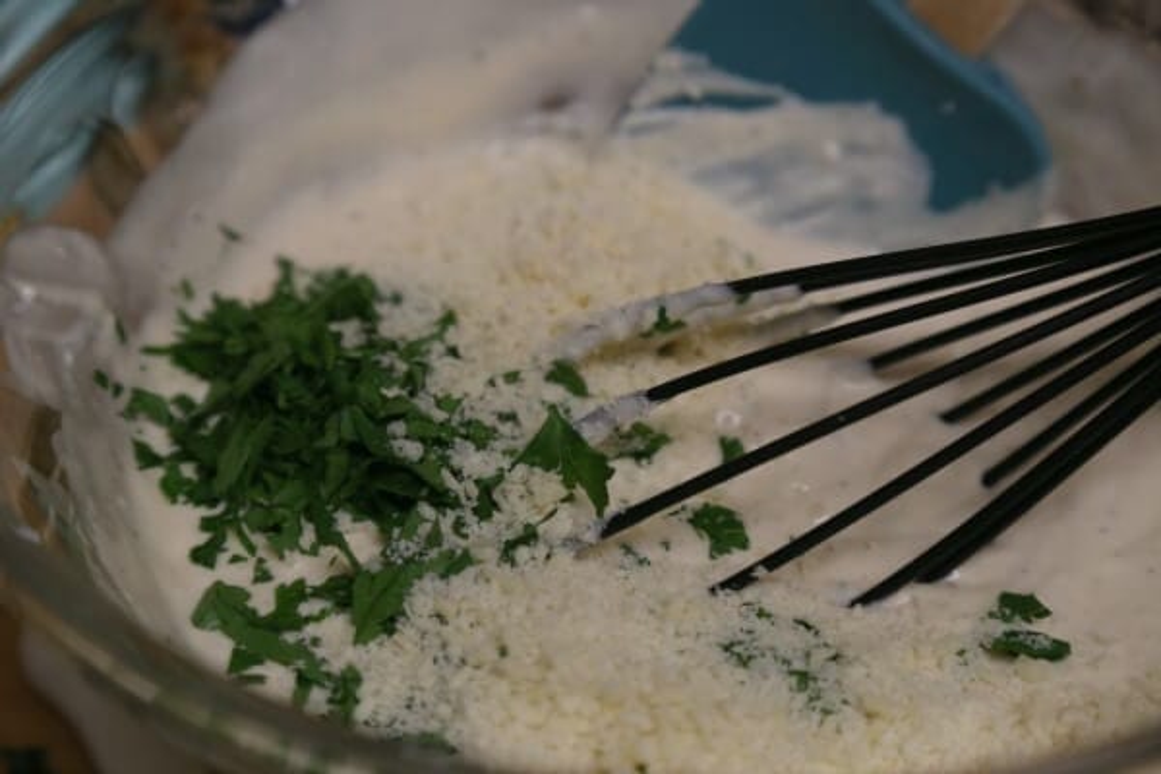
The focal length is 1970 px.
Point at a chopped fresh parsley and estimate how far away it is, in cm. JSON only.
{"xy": [302, 416], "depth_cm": 33.1}
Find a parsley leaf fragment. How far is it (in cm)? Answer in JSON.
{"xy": [569, 459], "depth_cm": 31.9}
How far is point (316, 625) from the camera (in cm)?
31.0
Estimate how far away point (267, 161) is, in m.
0.40
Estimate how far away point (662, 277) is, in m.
0.37
